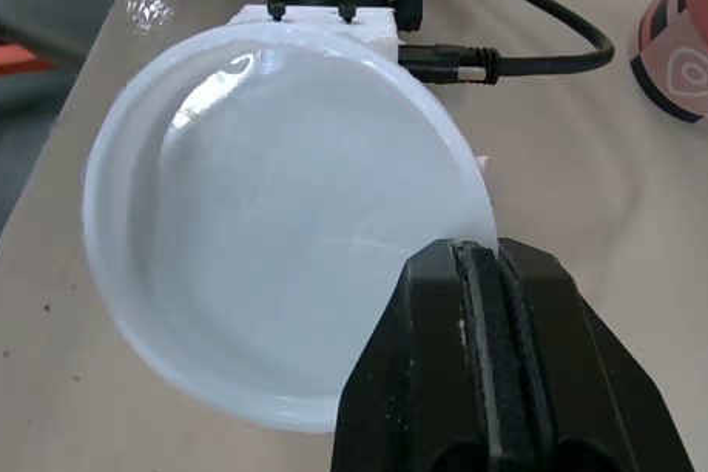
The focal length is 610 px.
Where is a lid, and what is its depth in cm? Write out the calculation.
Location: (284, 242)
Endpoints: (115, 321), (450, 119)
Size in the image = sqrt((450 - 115)**2 + (321 - 119)**2) = 391 px
Real size ~ 7.0 cm
Distance = focal length * real size / size in the image = 610 * 7.0 / 391 = 10.9 cm
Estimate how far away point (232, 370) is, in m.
0.112
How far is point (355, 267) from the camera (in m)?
0.117
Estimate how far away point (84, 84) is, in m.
0.260
